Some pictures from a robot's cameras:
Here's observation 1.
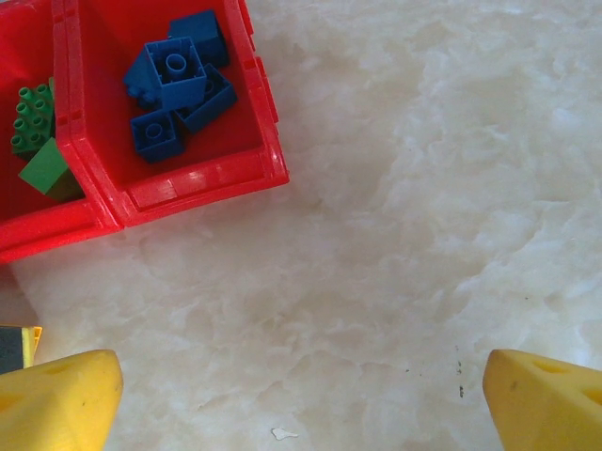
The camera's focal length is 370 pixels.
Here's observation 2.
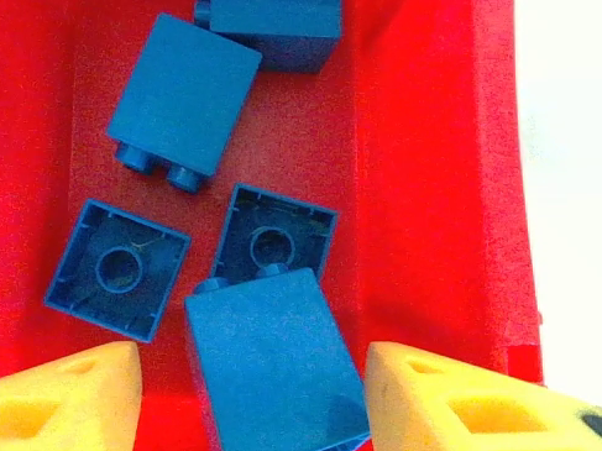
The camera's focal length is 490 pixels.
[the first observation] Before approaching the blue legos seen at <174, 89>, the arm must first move 9 cm left and 5 cm up.
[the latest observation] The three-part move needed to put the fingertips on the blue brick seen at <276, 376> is 0 cm right, 1 cm down and 1 cm forward.
